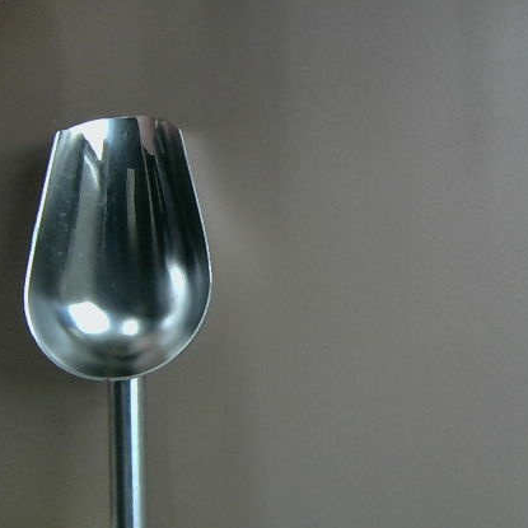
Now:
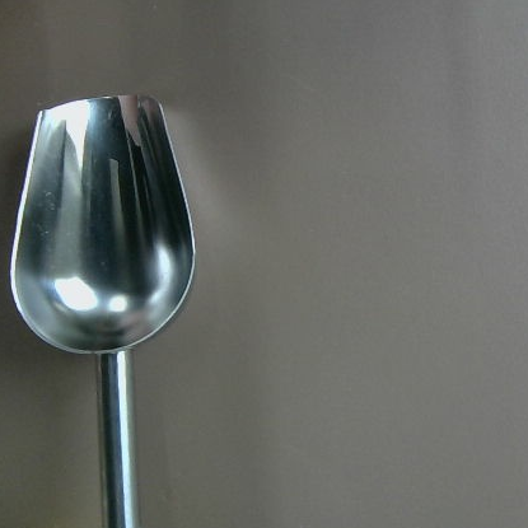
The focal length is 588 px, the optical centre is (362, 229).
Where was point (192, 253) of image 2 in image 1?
[209, 282]
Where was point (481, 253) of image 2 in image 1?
[489, 286]
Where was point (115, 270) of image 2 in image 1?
[126, 291]
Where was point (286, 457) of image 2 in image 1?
[291, 481]
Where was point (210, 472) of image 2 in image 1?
[214, 494]
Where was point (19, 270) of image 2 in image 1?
[32, 293]
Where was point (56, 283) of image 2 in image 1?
[69, 305]
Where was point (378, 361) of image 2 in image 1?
[384, 389]
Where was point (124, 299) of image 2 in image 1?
[136, 322]
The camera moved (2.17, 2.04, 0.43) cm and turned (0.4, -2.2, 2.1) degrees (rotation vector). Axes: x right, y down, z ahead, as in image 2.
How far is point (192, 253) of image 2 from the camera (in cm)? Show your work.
Match in image 1: (209, 282)
Lens distortion: small
Corrected for the turn = (209, 282) rotated by (-0.4, 2.2, -2.1) degrees = (235, 291)
Shift in x = 235 - 192 = 43 px
Pixels from centre = 235 - 362 = -127 px
Depth = (focal length * move right - pixels from centre * move ahead) / shift = (588 * 2.17 - (-127) * 0.43) / 43 = (1275.96 - (-54.61)) / 43 = 1330.57 / 43 = 30.9 cm
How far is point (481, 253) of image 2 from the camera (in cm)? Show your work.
Match in image 1: (489, 286)
Lens distortion: small
Corrected for the turn = (489, 286) rotated by (-0.4, 2.2, -2.1) degrees = (515, 286)
Shift in x = 515 - 481 = 34 px
Pixels from centre = 515 - 362 = 153 px
Depth = (focal length * move right - pixels from centre * move ahead) / shift = (588 * 2.17 - 153 * 0.43) / 34 = (1275.96 - 65.79) / 34 = 1210.17 / 34 = 35.6 cm
